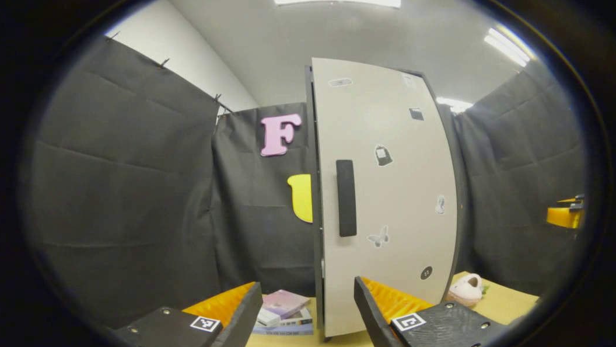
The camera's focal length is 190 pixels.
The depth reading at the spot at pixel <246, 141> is 119.7 centimetres.
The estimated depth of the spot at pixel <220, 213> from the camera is 100.0 centimetres.
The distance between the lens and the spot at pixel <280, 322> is 41.6 centimetres.
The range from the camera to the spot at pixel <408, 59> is 174.0 centimetres.
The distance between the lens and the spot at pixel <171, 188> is 73.9 centimetres.
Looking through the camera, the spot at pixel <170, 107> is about 75.6 centimetres away.
